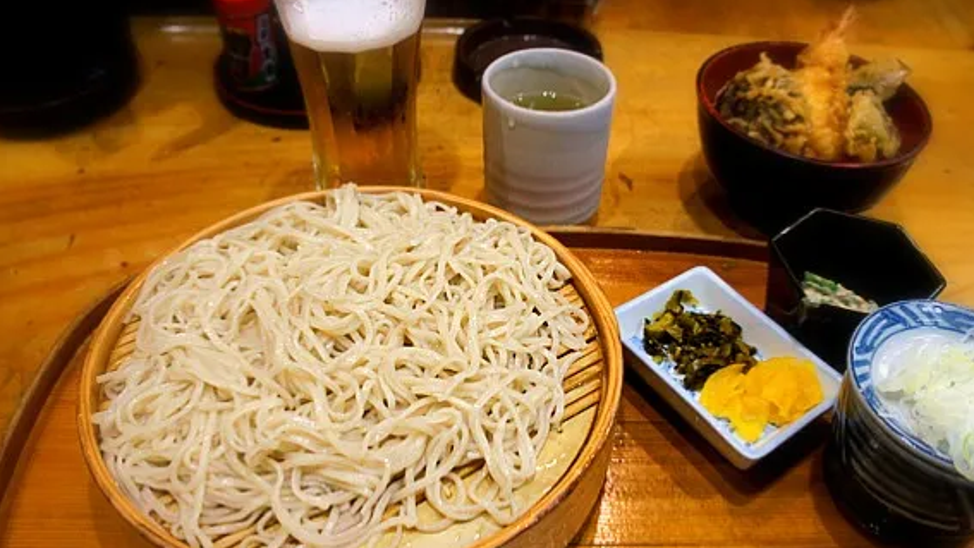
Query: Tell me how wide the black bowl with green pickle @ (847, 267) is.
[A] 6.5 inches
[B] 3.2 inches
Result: B
